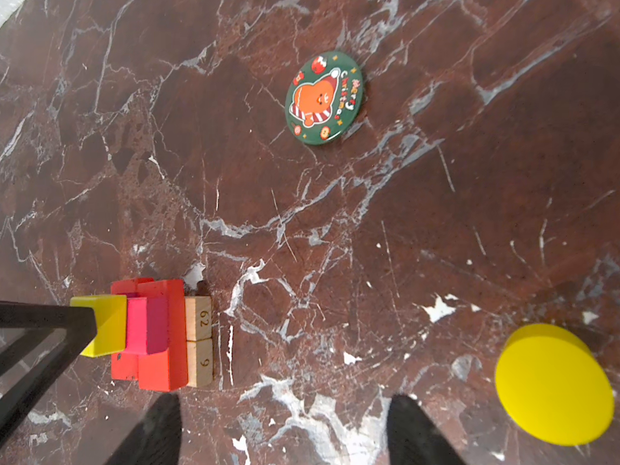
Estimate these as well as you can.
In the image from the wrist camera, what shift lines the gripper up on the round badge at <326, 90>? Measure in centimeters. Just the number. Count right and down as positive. [+2.9, -4.9]
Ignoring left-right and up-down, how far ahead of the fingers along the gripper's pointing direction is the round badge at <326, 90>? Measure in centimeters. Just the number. 14.2
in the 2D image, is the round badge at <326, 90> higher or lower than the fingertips higher
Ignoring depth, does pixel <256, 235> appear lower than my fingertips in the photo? no
